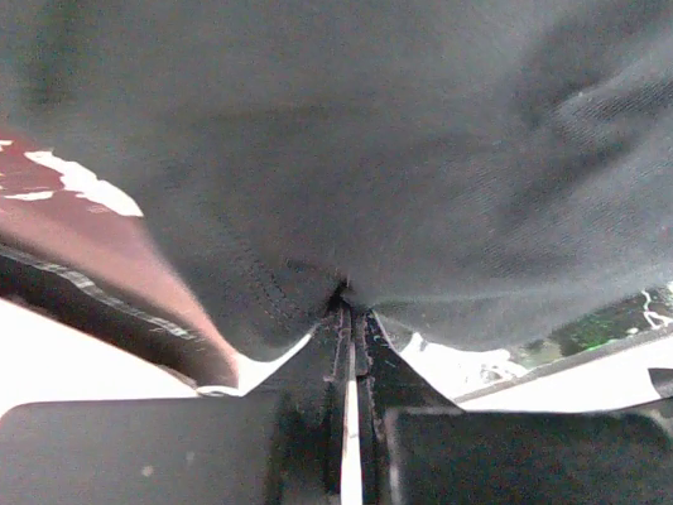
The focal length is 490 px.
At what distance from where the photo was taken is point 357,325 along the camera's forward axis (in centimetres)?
12.2

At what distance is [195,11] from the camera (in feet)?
0.379

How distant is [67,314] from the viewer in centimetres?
22.7

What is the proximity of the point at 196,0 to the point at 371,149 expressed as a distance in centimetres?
5.5

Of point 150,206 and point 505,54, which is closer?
point 505,54

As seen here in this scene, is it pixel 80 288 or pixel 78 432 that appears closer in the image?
pixel 78 432

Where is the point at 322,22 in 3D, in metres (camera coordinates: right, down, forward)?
(-0.003, -0.052, 0.110)

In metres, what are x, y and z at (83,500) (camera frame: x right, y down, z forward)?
(-0.015, 0.015, 0.030)

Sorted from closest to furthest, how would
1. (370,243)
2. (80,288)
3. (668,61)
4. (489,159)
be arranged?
(668,61)
(489,159)
(370,243)
(80,288)

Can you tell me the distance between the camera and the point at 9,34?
0.422 ft

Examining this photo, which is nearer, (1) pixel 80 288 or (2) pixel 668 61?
(2) pixel 668 61

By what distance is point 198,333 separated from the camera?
23.2 centimetres

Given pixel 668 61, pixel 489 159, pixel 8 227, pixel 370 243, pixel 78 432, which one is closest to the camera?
pixel 78 432

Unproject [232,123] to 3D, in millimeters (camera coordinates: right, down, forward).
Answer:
(-28, -35, 134)

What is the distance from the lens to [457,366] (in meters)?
0.216

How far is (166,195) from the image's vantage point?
15.4 cm

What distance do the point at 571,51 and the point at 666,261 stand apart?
0.220ft

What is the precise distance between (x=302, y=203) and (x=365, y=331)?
0.160 ft

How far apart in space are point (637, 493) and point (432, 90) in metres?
0.103

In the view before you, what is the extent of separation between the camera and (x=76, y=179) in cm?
16.3

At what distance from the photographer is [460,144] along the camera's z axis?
0.127 meters

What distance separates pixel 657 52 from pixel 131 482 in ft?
0.410
